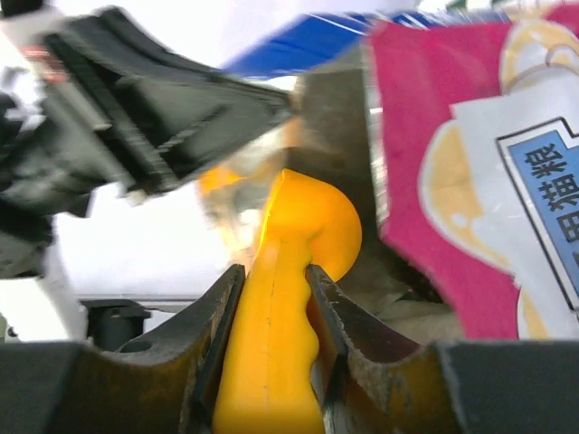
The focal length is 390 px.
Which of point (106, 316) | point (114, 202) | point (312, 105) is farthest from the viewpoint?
point (114, 202)

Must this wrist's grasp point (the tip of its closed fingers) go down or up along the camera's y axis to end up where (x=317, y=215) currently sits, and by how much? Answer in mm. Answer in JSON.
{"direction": "up", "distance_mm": 21}

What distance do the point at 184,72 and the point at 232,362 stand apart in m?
0.17

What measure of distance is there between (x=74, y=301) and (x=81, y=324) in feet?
0.14

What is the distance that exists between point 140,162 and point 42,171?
7.2 centimetres

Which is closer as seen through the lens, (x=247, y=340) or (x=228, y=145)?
(x=247, y=340)

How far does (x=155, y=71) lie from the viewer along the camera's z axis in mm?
202

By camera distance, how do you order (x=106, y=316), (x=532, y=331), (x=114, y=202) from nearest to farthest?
(x=532, y=331), (x=106, y=316), (x=114, y=202)

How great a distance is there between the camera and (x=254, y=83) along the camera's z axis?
20.3 cm

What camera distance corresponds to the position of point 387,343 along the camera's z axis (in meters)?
0.07

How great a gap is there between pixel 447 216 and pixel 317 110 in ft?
0.28

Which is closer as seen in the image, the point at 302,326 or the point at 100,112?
the point at 302,326

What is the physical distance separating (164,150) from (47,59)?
0.232 feet

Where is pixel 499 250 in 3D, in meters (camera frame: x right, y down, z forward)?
(0.078, 0.012, 0.147)

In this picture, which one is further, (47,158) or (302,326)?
(47,158)

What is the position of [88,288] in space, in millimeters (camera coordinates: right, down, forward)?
(-403, 144, 765)

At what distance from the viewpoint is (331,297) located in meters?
0.10

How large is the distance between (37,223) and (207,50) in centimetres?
41.9

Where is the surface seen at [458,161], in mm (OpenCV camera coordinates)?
(65, -22, 154)

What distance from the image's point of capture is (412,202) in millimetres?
147

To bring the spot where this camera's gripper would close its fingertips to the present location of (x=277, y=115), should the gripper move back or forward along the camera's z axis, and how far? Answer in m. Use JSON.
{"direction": "forward", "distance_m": 0.057}

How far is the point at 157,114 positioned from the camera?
21.2cm

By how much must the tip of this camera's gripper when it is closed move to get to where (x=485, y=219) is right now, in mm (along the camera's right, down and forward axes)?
(79, -19, 0)

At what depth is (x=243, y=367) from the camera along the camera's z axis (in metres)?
0.08

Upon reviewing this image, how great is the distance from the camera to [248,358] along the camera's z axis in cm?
8.2

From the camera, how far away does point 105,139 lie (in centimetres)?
21.1

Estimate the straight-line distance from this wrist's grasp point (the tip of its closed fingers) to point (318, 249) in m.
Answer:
0.03
